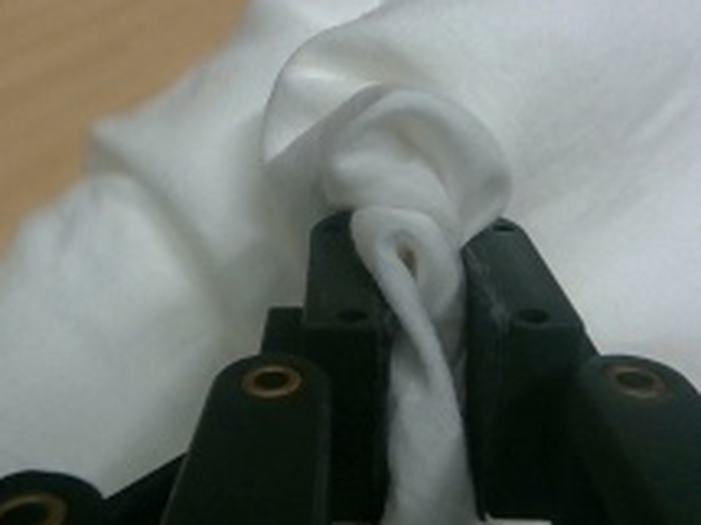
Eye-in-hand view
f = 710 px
| white fabric position in the image | 422,252 |
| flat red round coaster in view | False |
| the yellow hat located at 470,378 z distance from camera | Not found |
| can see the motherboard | False |
| the surface at 295,288 depth (from camera) | 14.5 centimeters |
